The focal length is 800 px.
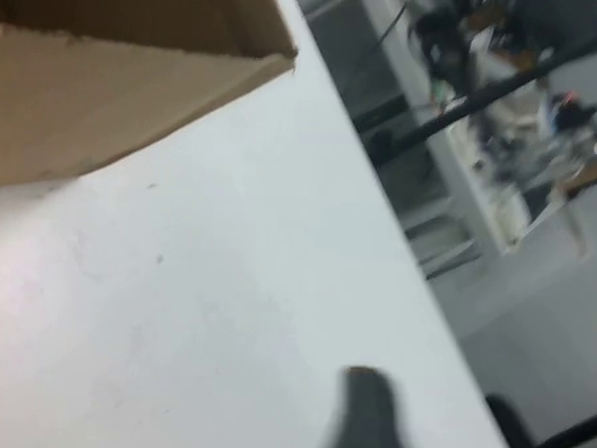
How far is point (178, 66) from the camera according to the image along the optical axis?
0.261 meters

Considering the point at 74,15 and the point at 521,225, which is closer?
the point at 74,15

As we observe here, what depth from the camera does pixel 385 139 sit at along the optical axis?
3.469 ft

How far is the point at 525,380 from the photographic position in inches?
98.88

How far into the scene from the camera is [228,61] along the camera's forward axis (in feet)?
0.921

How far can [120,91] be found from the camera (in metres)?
0.264

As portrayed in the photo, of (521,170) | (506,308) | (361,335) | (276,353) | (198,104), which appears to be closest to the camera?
(198,104)

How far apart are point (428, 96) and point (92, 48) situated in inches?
42.49

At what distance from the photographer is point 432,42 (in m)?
1.406

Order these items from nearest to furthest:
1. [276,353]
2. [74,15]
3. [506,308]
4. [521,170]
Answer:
[74,15] → [276,353] → [521,170] → [506,308]

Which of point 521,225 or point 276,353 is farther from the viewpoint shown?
point 521,225

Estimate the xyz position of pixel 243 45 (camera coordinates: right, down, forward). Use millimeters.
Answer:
(-23, -73, 332)

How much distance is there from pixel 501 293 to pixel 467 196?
4.450 feet

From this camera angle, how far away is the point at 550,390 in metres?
2.488

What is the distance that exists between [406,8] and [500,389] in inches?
61.35

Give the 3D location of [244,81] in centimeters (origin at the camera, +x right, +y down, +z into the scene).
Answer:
(-2.1, -5.6, 31.9)

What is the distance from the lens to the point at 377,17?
126.5 cm

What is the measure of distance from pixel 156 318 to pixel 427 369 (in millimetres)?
354

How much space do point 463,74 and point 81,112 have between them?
1301mm

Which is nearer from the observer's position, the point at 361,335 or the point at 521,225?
the point at 361,335

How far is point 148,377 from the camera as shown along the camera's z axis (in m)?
0.370

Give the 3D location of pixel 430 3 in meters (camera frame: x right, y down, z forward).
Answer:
(0.239, -0.400, 1.484)

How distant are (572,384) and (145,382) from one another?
2.324m
